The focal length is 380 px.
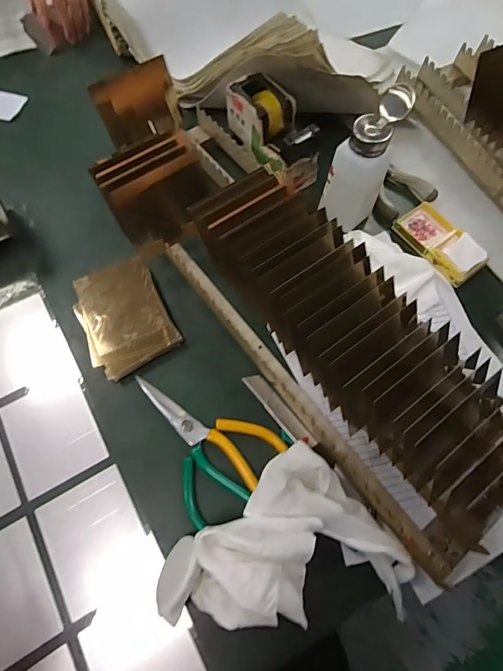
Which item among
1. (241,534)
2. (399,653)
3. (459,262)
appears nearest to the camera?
(241,534)

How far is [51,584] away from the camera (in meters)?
0.325

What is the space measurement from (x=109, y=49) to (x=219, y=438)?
65.2 cm

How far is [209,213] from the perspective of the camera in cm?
36.3

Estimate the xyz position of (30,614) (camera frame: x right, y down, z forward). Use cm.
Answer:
(-18.2, 23.1, 31.1)

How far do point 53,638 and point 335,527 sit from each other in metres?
0.250

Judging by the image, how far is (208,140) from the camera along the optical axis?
0.510 metres

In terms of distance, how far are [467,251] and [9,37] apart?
0.768m

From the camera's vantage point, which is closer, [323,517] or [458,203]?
[323,517]

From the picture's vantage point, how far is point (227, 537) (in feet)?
0.990

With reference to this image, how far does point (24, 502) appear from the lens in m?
0.348

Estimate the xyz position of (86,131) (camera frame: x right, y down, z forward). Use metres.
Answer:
(-0.232, -0.286, 0.528)

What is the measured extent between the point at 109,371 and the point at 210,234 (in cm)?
17.5

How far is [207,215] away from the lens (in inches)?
14.27

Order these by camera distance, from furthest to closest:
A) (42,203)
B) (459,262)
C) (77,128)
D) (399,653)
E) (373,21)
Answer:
(399,653) > (373,21) > (77,128) > (42,203) > (459,262)

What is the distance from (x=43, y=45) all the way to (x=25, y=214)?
0.338 metres

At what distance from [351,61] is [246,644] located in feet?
2.408

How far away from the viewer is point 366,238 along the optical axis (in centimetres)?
44.8

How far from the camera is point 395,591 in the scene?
32.5 centimetres

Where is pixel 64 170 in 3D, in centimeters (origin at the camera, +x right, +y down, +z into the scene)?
(-25.0, -22.0, 50.2)

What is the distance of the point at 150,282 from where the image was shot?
0.427m

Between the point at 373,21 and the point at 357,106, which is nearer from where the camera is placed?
the point at 357,106

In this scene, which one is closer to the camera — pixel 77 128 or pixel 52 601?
pixel 52 601
